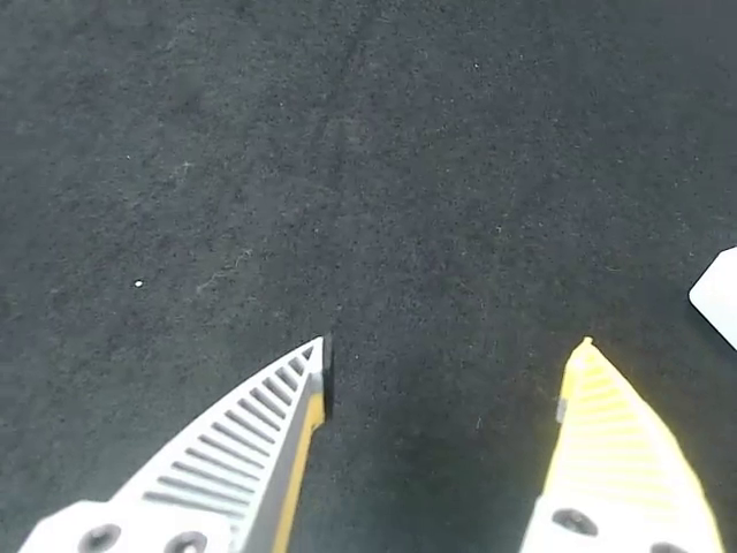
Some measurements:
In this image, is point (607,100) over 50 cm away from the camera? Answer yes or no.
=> No
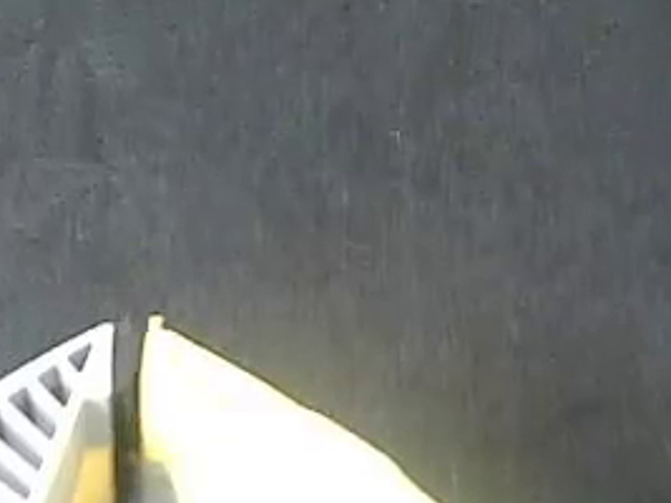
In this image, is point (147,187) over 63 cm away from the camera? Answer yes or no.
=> No
